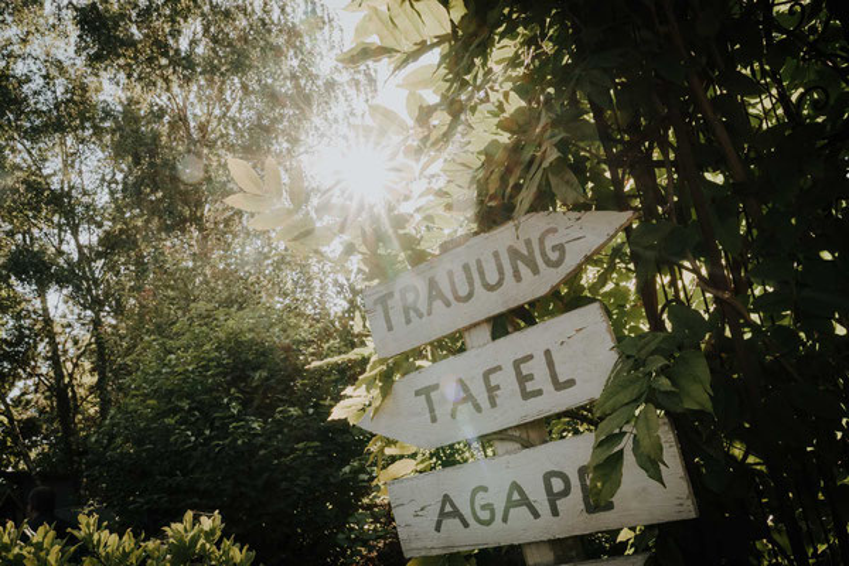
Operator: Find the depth of the large green leaf at column 606, row 478.
Robot: Approximately 84.8 cm.
Operator: How far is the vine leaf at column 692, row 381 from me, looking through this camera?
Robot: Around 85.0 cm.
Operator: What's the range from the camera to the weathered wood plank at column 531, row 500?
Robot: Depth: 115.0 cm.
Operator: what depth is the sign pointing left at
Robot: Close to 120.1 cm.
Operator: Point column 596, row 320 or point column 761, row 411, which one's closer?
Robot: Point column 761, row 411, I think.
Operator: how far between the large green leaf at column 606, row 478 and point column 596, row 320
Robot: They're about 33.0 cm apart.
